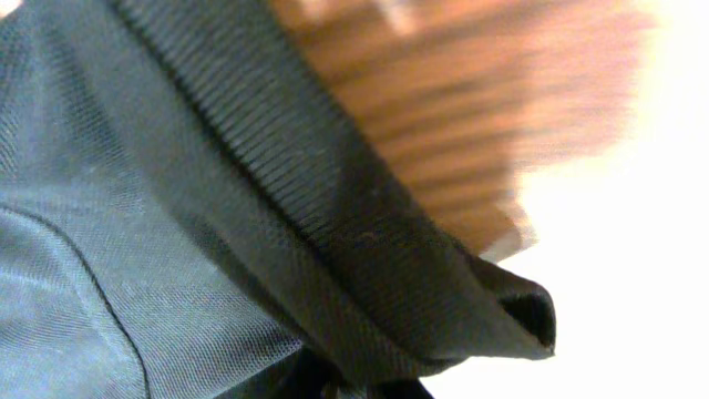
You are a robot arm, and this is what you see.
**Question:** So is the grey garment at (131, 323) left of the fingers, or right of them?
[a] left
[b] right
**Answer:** a

